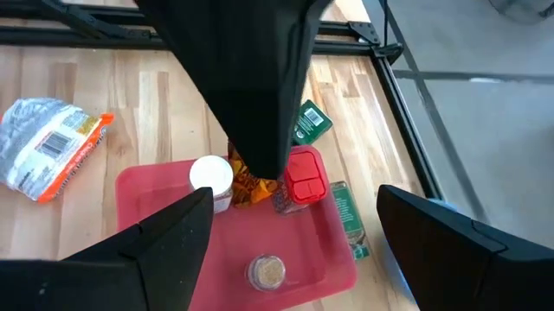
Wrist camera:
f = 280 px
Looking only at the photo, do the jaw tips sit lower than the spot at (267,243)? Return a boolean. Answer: False.
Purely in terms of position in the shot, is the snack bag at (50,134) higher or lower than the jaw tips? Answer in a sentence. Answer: The snack bag at (50,134) is higher in the shot.
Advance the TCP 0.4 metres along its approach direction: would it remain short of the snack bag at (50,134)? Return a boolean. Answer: false
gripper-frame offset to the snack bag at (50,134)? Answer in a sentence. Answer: It's 0.280 metres left, 0.040 metres down and 0.224 metres forward.
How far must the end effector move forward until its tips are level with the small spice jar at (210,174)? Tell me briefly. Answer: Around 0.167 metres forward.
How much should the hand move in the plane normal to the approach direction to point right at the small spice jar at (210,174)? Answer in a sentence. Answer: Shift 0.077 metres left and 0.065 metres down.
